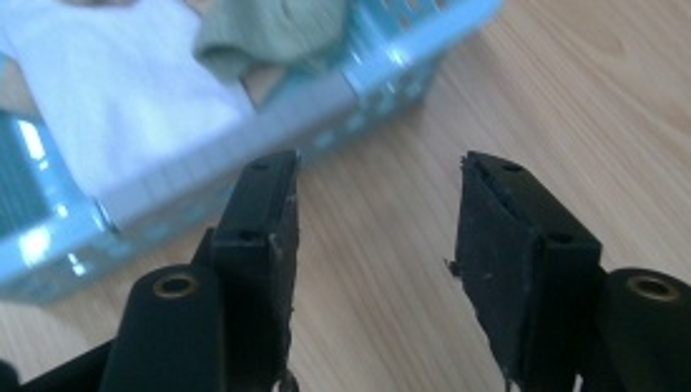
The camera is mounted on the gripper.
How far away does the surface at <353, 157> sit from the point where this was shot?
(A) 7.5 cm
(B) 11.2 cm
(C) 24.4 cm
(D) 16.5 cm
C
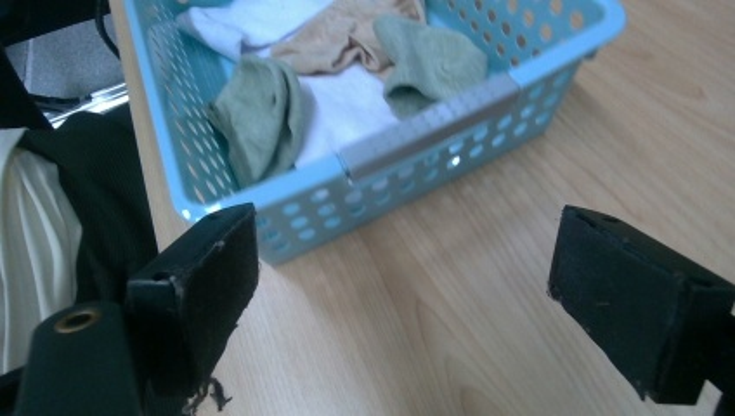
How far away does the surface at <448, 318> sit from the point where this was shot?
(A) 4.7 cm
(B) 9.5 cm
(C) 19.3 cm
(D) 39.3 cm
C
